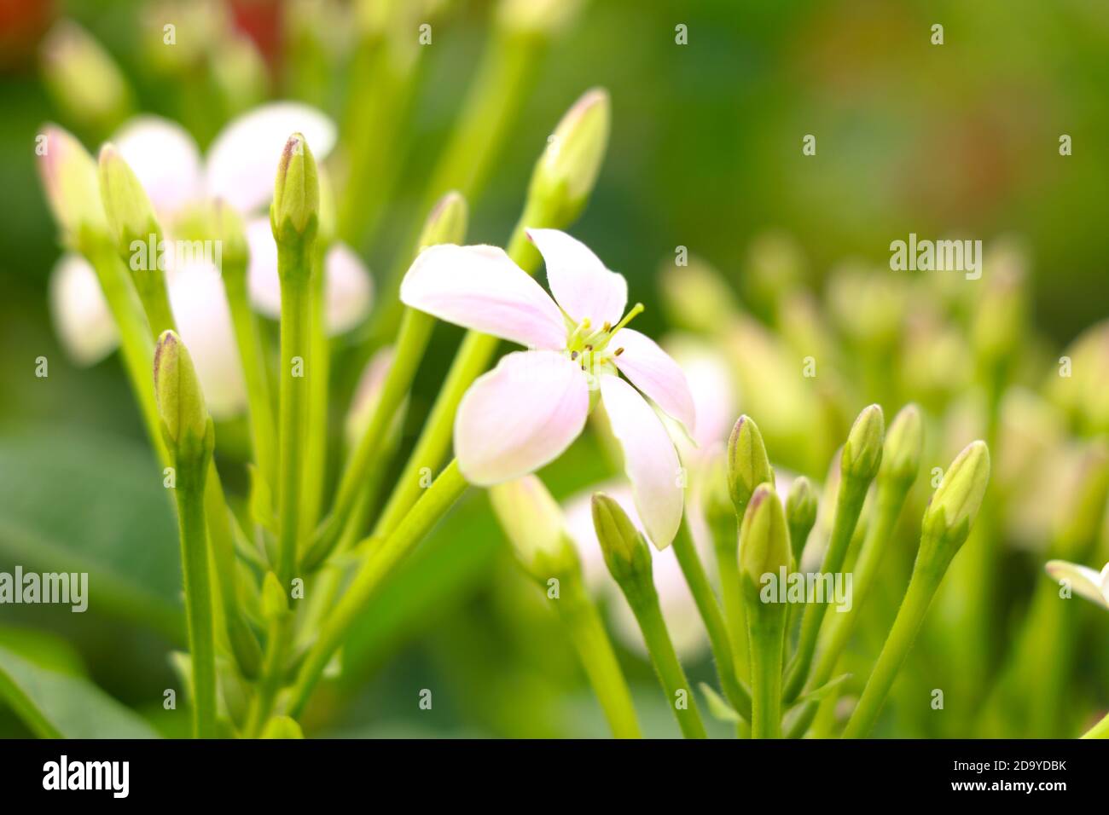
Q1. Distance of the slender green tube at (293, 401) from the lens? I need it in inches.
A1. 6.7 inches.

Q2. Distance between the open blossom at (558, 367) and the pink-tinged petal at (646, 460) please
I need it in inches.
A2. 0.4 inches.

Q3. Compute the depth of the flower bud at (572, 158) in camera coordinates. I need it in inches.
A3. 7.5 inches.

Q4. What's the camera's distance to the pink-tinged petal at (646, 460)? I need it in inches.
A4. 6.1 inches.

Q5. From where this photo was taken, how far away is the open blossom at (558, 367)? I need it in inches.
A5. 6.2 inches.

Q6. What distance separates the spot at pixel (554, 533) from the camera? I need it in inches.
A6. 7.1 inches.

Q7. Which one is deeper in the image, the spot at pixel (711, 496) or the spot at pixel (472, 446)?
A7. The spot at pixel (711, 496).

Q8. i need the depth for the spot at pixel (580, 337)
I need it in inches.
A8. 6.4 inches.

